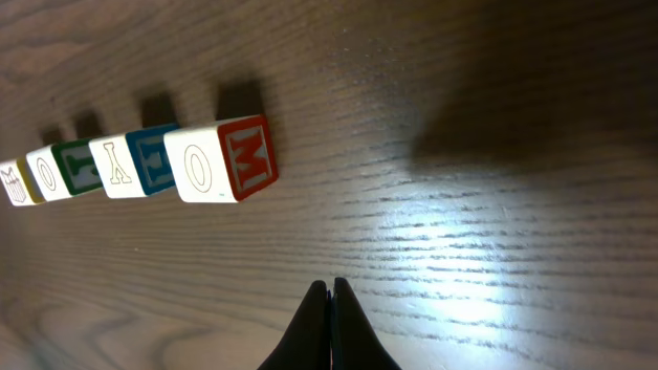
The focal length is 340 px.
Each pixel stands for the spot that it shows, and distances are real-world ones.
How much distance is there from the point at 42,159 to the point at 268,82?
0.462 feet

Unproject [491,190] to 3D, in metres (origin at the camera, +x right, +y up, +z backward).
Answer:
(0.055, -0.002, -0.115)

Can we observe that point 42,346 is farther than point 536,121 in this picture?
Yes

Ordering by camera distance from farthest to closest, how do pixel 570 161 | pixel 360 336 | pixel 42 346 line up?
pixel 42 346 > pixel 570 161 > pixel 360 336

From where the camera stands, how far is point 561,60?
9.6cm

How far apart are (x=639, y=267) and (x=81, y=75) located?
26.8 cm

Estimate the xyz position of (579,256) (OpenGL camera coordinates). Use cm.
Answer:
(8.0, -2.3, -10.9)

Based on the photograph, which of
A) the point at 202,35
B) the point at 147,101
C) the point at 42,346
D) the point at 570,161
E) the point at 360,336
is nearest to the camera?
the point at 360,336

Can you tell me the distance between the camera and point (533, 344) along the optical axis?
0.125 metres

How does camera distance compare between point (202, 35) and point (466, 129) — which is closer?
point (466, 129)

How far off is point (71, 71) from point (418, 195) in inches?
8.19

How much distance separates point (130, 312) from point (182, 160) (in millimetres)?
190

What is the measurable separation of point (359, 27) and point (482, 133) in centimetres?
5.4

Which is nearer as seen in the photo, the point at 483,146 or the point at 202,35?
the point at 483,146

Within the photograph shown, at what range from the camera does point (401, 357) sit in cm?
15.4

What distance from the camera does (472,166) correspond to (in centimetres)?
11.5

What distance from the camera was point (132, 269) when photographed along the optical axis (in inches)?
9.23

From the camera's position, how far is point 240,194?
0.130 metres

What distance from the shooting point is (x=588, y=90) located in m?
0.095

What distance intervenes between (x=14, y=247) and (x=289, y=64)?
0.359 m

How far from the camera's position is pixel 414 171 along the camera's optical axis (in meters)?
0.124

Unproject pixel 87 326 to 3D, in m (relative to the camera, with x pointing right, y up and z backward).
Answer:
(-0.218, -0.128, -0.301)

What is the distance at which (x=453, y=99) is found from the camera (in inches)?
4.37
